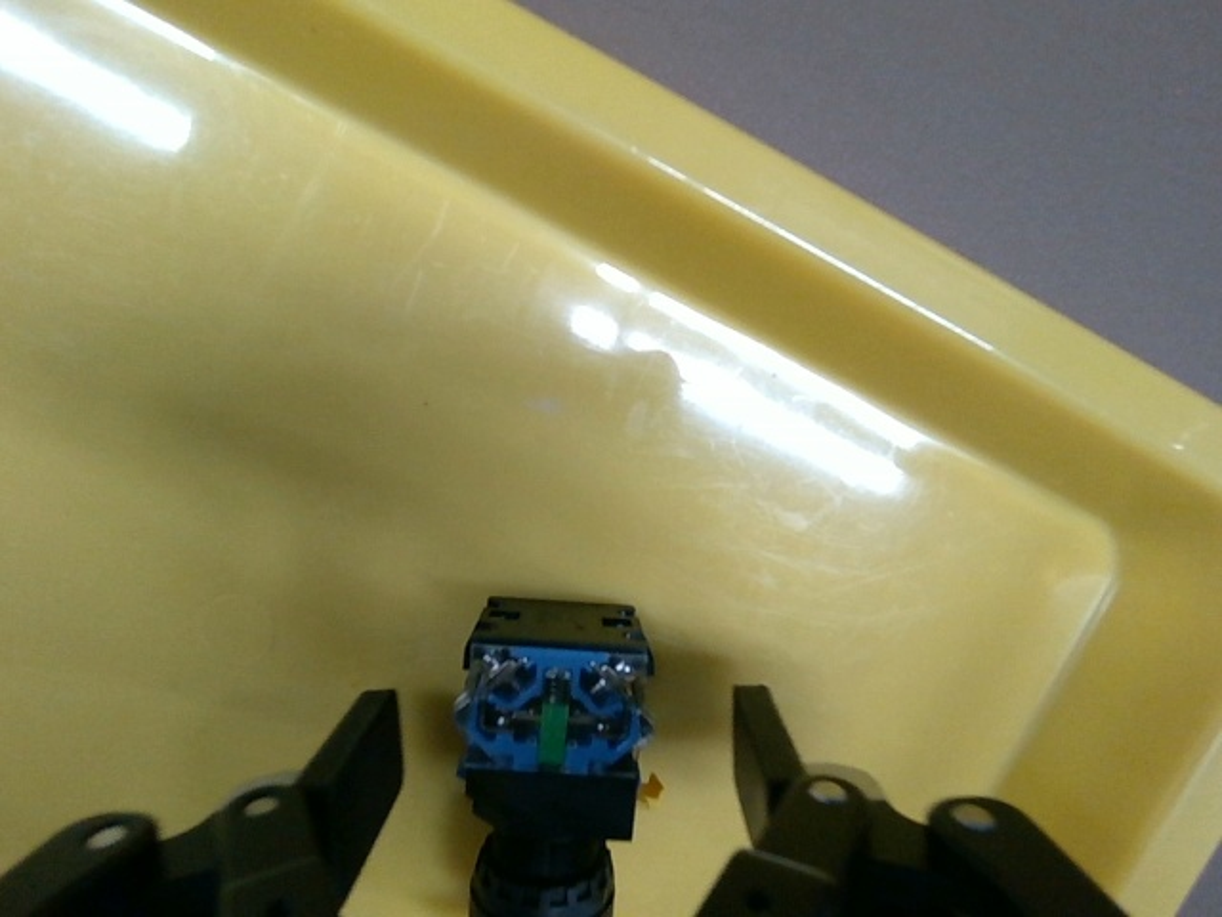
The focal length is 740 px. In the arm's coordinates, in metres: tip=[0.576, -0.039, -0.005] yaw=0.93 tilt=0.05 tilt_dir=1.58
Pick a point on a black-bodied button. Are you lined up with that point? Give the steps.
Black-bodied button: pixel (552, 736)
Spot straight below the gripper: (566, 731)
Gap right in the picture ~ -0.002 m
Gap up in the picture ~ 0.012 m
Picture right, in the arm's axes = (cos(yaw), sin(yaw)) = (cos(0.93), sin(0.93)) = (0.598, 0.802)
Picture up, in the arm's axes = (-sin(yaw), cos(yaw)) = (-0.802, 0.598)
Move = gap right * picture right + gap up * picture up = -0.002 * (0.598, 0.802) + 0.012 * (-0.802, 0.598) = (-0.011, 0.006) m
New position = tip + move = (0.576, -0.039) + (-0.011, 0.006) = (0.565, -0.033) m
Length of the move = sqrt((-0.011)**2 + 0.006**2) = 0.013 m
Lined up (within 0.02 m)? 0.013 < 0.02, so yes
